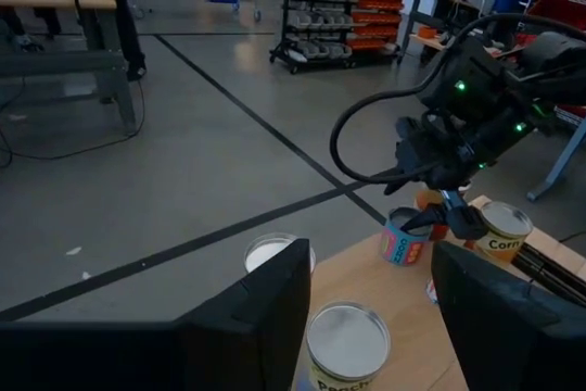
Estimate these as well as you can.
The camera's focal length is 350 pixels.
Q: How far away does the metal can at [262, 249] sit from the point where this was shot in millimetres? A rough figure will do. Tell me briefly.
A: It's 346 millimetres away.
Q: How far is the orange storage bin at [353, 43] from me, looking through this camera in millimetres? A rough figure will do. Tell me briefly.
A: I'd estimate 4783 millimetres.
